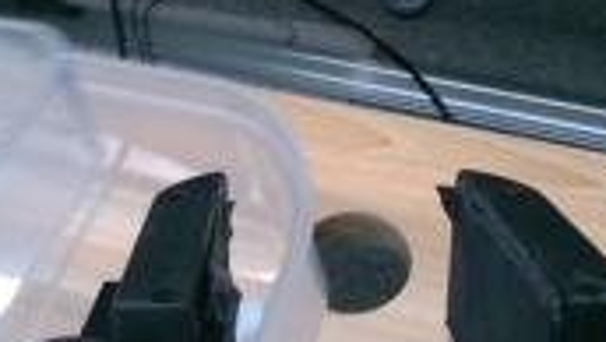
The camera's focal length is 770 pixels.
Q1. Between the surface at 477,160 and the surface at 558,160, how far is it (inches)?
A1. 1.4

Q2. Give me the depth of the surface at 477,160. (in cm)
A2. 35.0

